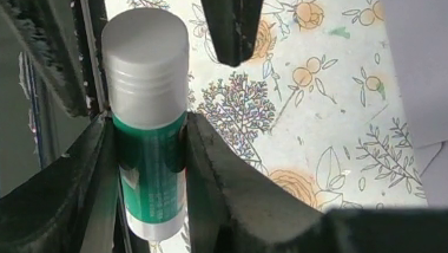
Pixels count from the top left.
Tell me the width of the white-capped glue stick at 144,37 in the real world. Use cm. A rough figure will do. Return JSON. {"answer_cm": 2}
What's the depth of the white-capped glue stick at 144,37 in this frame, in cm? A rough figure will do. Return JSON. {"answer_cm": 12}
